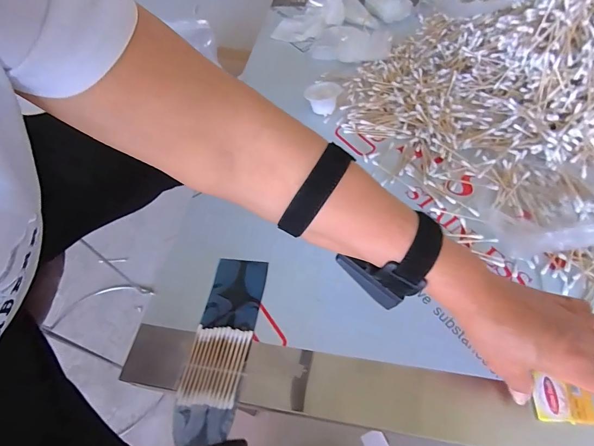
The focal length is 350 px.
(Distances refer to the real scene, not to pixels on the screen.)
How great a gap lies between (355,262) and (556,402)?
0.690 feet

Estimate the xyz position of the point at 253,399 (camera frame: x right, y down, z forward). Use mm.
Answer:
(-41, 167, 335)

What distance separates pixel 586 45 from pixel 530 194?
17.1 centimetres

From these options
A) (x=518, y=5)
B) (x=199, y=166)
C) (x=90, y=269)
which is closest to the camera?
(x=199, y=166)

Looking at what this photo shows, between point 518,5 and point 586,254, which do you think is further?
point 518,5

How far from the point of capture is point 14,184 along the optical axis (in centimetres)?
20.4

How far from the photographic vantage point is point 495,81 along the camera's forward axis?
0.49 metres

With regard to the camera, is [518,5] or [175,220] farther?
[175,220]

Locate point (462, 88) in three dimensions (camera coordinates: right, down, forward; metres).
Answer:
(0.239, -0.193, 0.511)

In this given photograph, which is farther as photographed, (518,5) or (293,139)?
(518,5)

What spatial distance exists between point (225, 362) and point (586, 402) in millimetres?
322

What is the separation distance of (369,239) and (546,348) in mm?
148

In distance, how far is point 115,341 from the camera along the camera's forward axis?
2.787 feet

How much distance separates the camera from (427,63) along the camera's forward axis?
1.846 ft

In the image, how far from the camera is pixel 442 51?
0.55 m

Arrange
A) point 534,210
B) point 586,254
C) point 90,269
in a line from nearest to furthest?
point 586,254 < point 534,210 < point 90,269

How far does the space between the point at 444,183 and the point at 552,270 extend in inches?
5.91

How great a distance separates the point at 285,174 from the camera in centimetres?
24.7

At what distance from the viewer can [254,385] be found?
1.118ft

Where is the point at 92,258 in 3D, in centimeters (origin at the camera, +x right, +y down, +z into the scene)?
(-54.4, 9.4, 94.0)

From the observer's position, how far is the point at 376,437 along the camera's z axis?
0.70 m

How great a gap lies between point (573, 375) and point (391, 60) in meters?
0.50

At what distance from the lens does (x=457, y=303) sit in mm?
268
